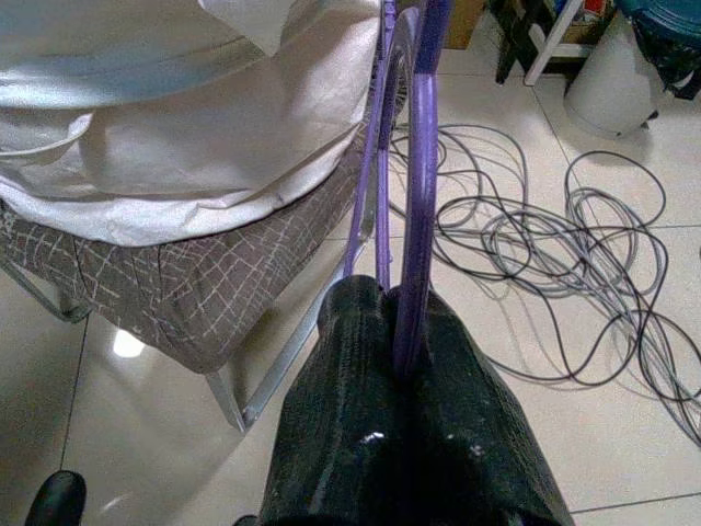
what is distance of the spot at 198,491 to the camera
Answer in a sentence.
From the viewpoint of this photo, the spot at 198,491 is 67.6 cm away.
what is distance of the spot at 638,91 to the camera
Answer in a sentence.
From the viewpoint of this photo, the spot at 638,91 is 104.3 cm away.
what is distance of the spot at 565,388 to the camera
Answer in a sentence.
From the viewpoint of this photo, the spot at 565,388 is 82.5 cm away.
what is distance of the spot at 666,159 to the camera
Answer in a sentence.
From the viewpoint of this photo, the spot at 666,159 is 115.9 cm away.
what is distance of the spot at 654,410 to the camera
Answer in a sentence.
From the viewpoint of this photo, the spot at 654,410 is 82.4 cm away.
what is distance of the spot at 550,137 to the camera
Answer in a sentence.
From the viewpoint of this photo, the spot at 550,137 is 115.5 cm away.
